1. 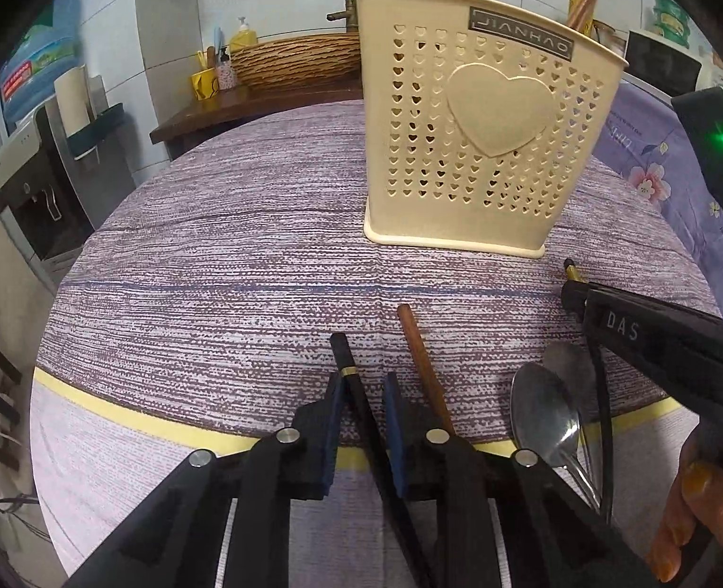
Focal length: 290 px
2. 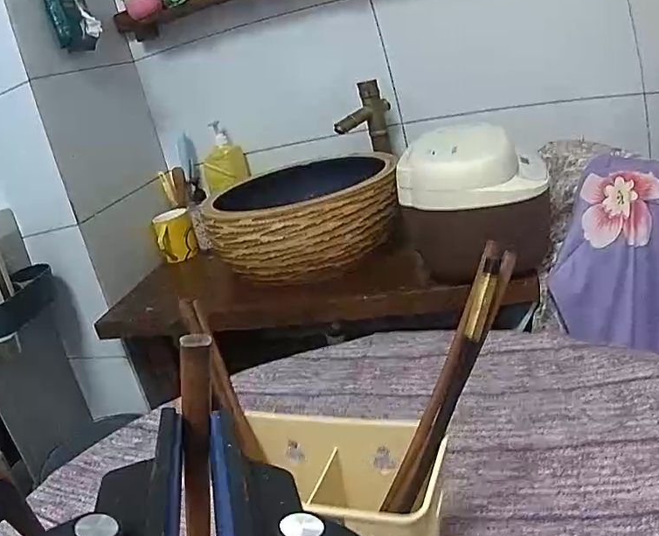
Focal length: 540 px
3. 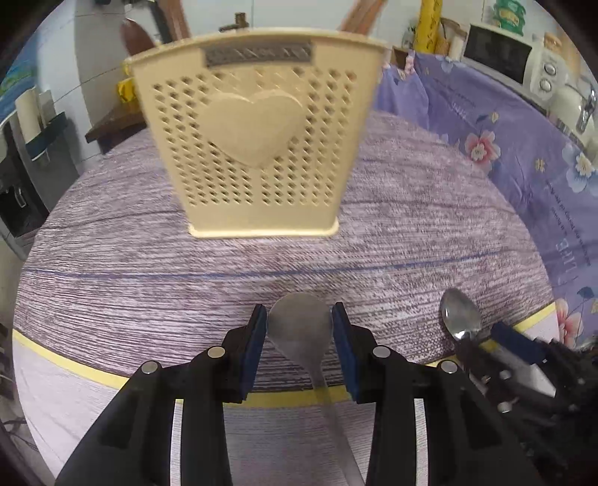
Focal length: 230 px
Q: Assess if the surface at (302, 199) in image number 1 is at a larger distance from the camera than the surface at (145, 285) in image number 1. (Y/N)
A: Y
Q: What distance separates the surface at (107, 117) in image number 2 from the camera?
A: 106.9 centimeters
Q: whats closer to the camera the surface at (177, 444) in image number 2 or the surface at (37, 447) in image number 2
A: the surface at (177, 444) in image number 2
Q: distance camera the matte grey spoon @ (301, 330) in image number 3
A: 11.9 centimeters
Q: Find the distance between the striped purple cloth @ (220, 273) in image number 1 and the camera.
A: 17.4 centimeters
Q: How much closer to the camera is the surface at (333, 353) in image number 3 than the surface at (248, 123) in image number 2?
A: 108.4 centimeters
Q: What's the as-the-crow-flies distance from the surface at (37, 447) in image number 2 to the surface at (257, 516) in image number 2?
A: 108.6 centimeters
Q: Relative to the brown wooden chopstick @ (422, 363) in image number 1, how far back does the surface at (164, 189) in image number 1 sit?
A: 12.6 centimeters
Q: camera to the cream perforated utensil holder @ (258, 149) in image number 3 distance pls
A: 12.3 centimeters
